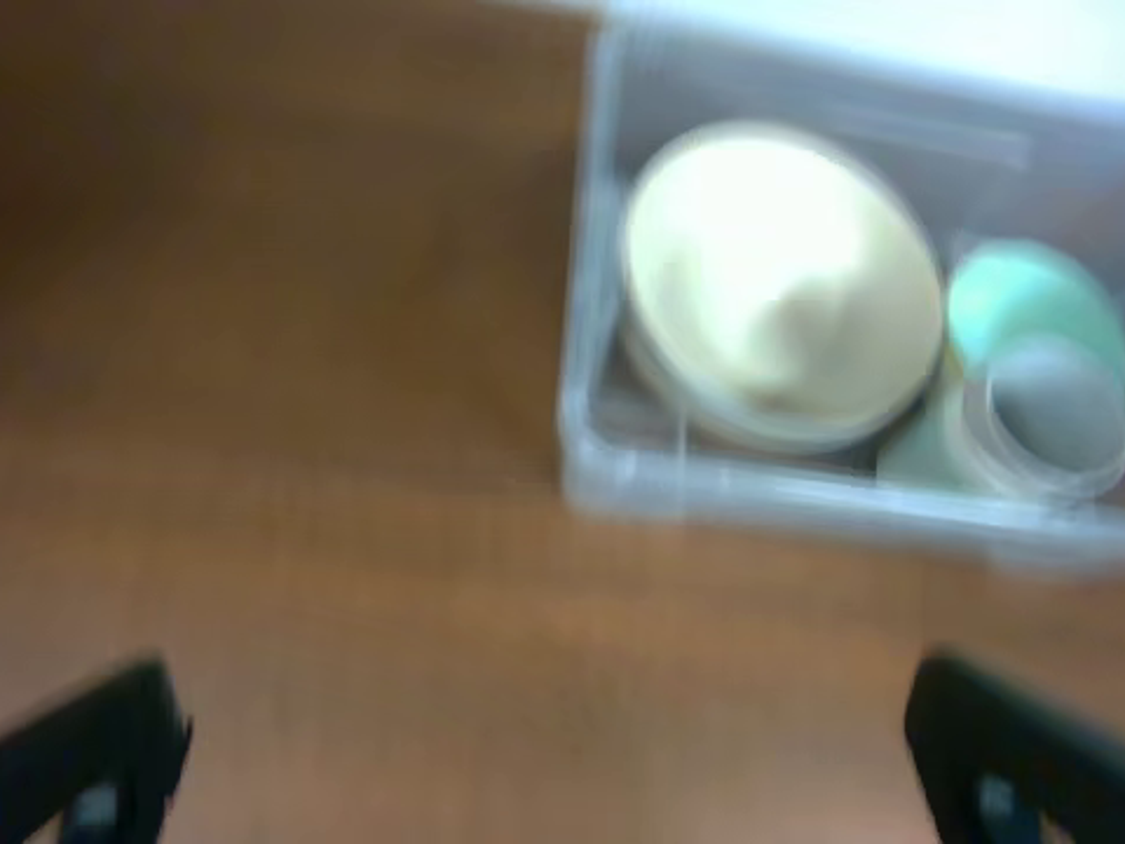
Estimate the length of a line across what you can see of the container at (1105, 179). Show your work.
Physical span ≈ 27.9 cm
Opposite edges: (915, 543), (972, 80)
Span in the image = sqrt((972 - 915)^2 + (543 - 80)^2) = 466 px
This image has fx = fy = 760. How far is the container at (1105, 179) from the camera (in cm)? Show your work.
Depth = focal length * physical span / span in the image = 760 * 27.9 / 466 = 45.5 cm
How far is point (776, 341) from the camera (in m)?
0.49
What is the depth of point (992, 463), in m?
0.37
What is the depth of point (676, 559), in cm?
45.0
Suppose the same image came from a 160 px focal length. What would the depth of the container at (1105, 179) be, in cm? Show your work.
Depth = focal length * physical span / span in the image = 160 * 27.9 / 466 = 9.6 cm
